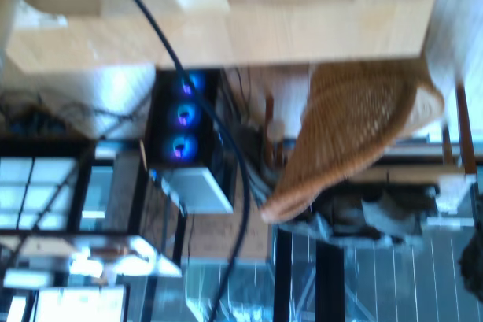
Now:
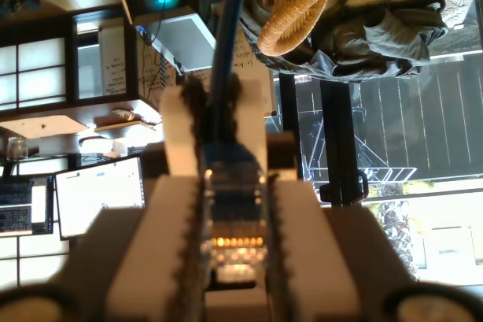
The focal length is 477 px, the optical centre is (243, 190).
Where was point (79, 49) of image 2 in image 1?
[93, 172]
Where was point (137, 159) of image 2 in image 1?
[123, 290]
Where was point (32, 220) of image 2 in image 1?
out of view
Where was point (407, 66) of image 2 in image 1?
[400, 238]
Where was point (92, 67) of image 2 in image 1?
[101, 188]
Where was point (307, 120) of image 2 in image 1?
[300, 265]
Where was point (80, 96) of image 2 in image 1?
[83, 215]
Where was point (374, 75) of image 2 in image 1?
[368, 241]
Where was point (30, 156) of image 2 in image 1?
[19, 268]
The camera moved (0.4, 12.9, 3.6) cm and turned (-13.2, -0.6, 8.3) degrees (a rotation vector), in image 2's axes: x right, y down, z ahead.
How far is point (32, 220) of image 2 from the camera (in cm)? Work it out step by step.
Same point in image 1: out of view, so can't triangulate
Estimated depth ≈ 199.0 cm
